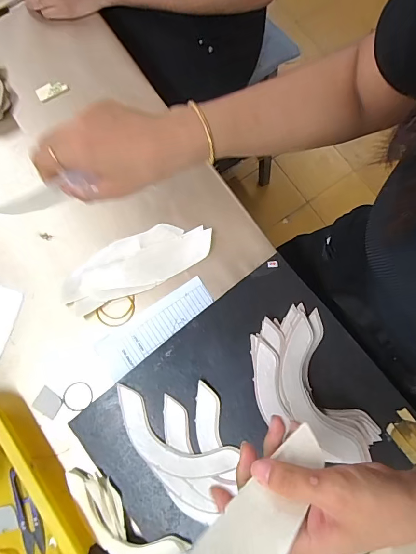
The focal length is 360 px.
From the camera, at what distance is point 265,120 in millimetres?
356

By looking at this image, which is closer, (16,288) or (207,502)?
(207,502)

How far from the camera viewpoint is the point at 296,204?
1.239 meters

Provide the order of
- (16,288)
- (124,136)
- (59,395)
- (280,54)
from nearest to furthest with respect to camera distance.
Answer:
1. (124,136)
2. (59,395)
3. (16,288)
4. (280,54)

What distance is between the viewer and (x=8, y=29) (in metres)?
0.581

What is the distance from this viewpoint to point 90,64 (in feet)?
1.816

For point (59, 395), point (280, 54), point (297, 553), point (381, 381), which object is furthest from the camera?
point (280, 54)

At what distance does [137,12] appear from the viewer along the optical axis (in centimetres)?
59.0

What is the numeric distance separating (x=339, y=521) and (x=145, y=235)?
37.0 cm

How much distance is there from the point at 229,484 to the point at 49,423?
0.719 feet

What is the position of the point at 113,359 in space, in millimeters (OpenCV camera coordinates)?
(-108, 101, 438)

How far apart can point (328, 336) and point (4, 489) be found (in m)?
0.402

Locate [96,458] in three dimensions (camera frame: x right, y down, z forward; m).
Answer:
(-0.116, 0.198, 0.387)

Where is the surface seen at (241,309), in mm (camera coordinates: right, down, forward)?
(41, 40, 413)

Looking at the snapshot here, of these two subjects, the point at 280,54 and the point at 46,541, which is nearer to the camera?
the point at 46,541

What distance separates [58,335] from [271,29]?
70.0cm

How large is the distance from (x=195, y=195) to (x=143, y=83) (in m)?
0.188

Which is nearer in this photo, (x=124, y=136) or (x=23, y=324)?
(x=124, y=136)

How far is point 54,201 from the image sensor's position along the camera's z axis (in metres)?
0.396

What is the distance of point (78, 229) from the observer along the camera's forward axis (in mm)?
486

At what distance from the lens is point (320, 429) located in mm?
341

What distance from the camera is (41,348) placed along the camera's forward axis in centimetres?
45.2

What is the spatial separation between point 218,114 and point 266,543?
341mm
